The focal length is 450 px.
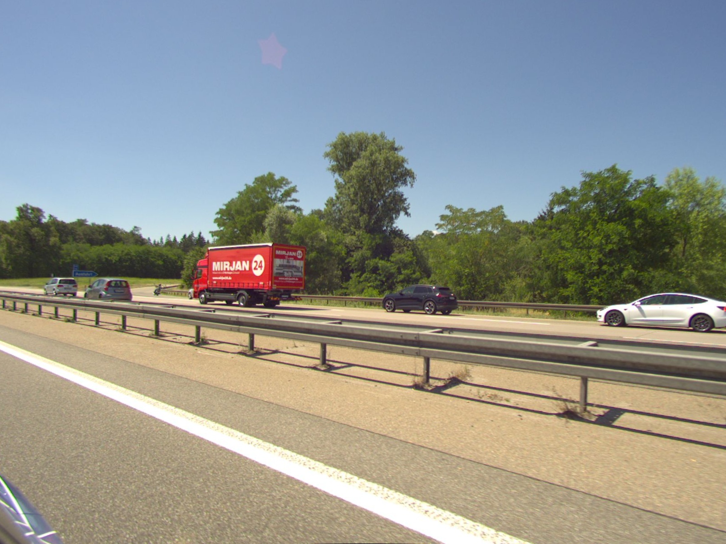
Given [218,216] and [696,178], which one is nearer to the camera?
[696,178]

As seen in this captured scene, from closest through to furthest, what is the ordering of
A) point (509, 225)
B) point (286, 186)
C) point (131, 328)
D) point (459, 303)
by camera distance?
point (131, 328) → point (459, 303) → point (509, 225) → point (286, 186)

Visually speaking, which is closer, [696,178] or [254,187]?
[696,178]

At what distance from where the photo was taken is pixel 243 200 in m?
64.8

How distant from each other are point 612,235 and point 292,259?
1775 cm

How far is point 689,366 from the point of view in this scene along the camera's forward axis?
12.6ft

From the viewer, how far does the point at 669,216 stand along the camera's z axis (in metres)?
22.4

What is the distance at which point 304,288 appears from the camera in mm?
24933

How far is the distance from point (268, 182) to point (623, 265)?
51.7m

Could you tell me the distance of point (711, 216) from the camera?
923 inches

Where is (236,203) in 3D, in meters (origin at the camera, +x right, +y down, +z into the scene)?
(-20.14, -10.53, 72.21)

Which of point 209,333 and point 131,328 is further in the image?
point 131,328

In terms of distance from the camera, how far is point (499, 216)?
2972 cm

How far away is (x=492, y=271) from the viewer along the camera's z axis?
34.4 metres

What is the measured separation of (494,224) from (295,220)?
77.6 feet

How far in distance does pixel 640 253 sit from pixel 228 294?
2456 centimetres

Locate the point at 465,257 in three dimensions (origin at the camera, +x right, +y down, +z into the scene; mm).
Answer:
(7225, -1028, 31983)

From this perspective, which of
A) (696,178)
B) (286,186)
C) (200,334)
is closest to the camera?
(200,334)

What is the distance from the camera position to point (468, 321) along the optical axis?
70.2 feet

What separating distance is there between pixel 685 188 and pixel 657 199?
2054 mm

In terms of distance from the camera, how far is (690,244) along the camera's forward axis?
24301 millimetres

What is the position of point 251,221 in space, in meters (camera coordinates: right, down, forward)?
(-15.68, -6.93, 63.81)

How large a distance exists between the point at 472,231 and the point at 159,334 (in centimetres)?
2525
